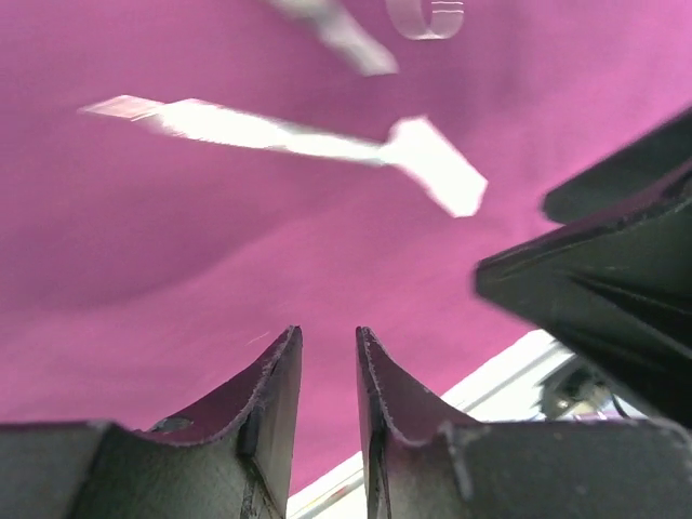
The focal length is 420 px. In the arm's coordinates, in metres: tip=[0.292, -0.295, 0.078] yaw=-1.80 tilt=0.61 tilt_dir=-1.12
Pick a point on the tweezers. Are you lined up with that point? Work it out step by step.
Tweezers: at (281, 136)
Spot straight below the gripper: (270, 261)
Error right in the picture: about 0.009 m
Error up in the picture: about 0.055 m
Picture right, in the arm's axes = (cos(yaw), sin(yaw)) = (cos(-1.80), sin(-1.80)) = (-0.227, -0.974)
Picture up, in the arm's axes = (-sin(yaw), cos(yaw)) = (0.974, -0.227)
Move = error right * picture right + error up * picture up = 0.009 * (-0.227, -0.974) + 0.055 * (0.974, -0.227) = (0.052, -0.021) m
Target = tip + move = (0.292, -0.295) + (0.052, -0.021) = (0.344, -0.316) m
Distance to move = sqrt(0.052^2 + (-0.021)^2) = 0.056 m
Lined up (within 0.02 m)? 0.056 >= 0.02, so no
